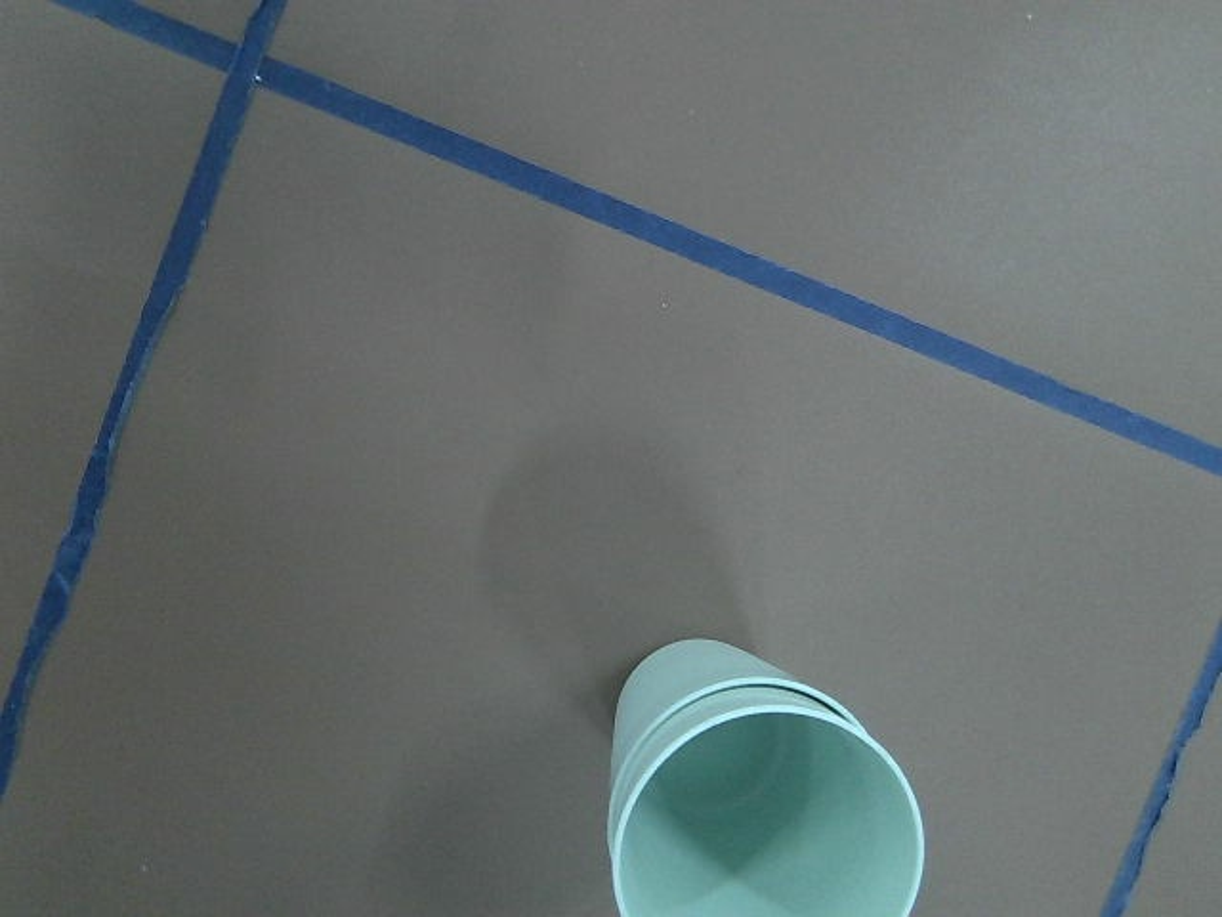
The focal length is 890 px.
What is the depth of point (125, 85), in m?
0.285
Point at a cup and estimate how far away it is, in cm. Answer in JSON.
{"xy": [760, 807], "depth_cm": 29.2}
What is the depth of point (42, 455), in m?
0.291
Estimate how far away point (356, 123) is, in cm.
29.2
